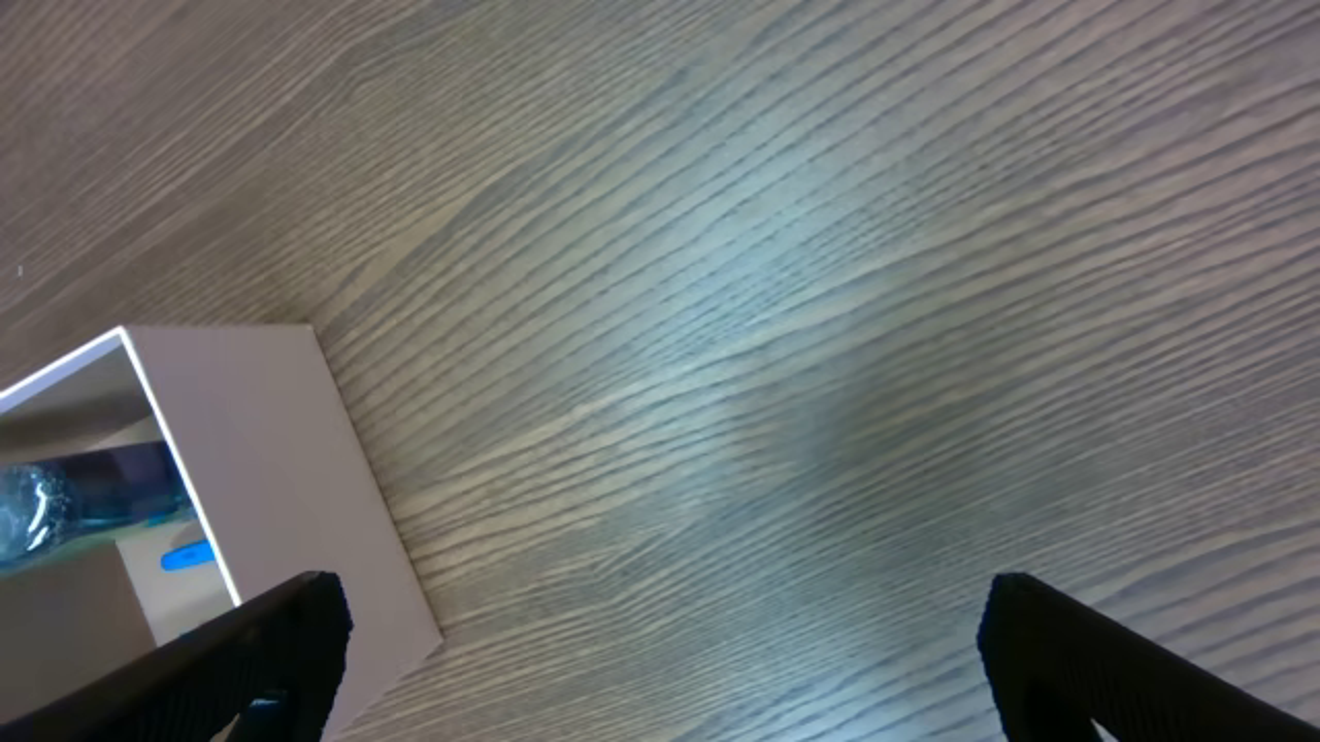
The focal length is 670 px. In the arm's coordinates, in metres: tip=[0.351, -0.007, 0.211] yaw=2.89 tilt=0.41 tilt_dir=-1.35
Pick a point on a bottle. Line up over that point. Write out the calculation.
Bottle: at (79, 495)
Spot straight below the gripper: (749, 414)
Error right in the image ≈ -0.287 m
Error up in the image ≈ -0.035 m
Image right, in the arm's axes = (cos(yaw), sin(yaw)) = (cos(2.89), sin(2.89)) = (-0.969, 0.249)
Image up, in the arm's axes = (-sin(yaw), cos(yaw)) = (-0.249, -0.969)
Move = error right · image right + error up · image up = -0.287 · (-0.969, 0.249) + (-0.035) · (-0.249, -0.969) = (0.287, -0.038) m
Goal = tip + move = (0.351, -0.007) + (0.287, -0.038) = (0.638, -0.045) m
Distance to move = √(0.287² + (-0.038)²) = 0.290 m
Lined up before the move (within 0.02 m)? 0.290 ≥ 0.02, so no
